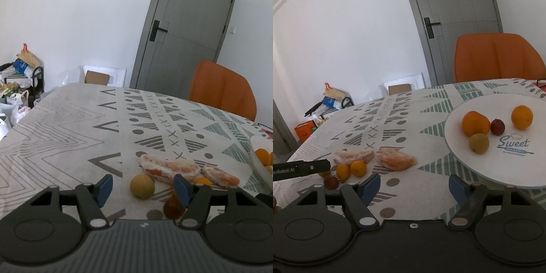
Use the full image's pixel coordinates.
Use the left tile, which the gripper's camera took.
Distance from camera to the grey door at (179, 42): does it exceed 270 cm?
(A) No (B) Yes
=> (A)
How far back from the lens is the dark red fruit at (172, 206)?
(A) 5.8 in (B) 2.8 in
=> (A)
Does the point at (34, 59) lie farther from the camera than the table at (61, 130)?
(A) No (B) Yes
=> (B)
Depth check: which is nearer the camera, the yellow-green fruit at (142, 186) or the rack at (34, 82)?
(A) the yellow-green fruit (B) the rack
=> (A)
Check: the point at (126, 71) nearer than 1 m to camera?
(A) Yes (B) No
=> (B)
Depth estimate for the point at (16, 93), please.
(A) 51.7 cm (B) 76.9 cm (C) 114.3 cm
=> (C)
